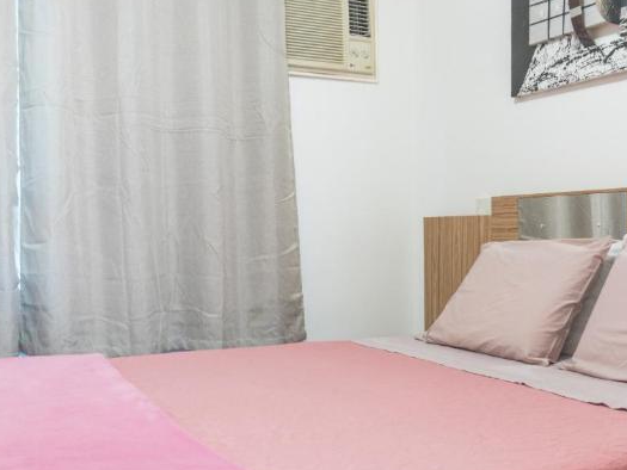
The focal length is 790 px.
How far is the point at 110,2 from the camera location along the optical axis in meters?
2.82

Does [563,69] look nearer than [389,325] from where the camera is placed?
Yes

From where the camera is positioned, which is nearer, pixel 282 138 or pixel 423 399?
pixel 423 399

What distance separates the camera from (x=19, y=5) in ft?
9.01

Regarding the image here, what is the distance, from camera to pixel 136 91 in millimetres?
2828

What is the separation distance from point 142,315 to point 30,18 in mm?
1061

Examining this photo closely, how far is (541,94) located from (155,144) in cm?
138

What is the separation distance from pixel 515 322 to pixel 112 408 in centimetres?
117

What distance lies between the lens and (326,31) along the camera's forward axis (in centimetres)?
329

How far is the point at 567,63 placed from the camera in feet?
8.65

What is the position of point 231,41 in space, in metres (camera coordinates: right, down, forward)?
(-0.30, -0.72, 3.02)

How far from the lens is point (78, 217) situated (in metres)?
2.72

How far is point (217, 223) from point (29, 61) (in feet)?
2.71

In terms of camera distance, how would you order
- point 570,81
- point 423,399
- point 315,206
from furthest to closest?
point 315,206, point 570,81, point 423,399

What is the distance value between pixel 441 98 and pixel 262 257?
3.42ft

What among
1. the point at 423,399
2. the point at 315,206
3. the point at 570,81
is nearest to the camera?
the point at 423,399

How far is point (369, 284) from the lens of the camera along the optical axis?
3401 millimetres

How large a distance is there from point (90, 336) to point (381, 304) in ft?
4.20

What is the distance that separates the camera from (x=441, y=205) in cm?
334

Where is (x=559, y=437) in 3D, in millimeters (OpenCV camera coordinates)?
(422, 347, 1321)

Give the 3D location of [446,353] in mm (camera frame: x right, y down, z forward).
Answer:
(394, 353, 2315)

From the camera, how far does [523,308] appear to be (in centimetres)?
220
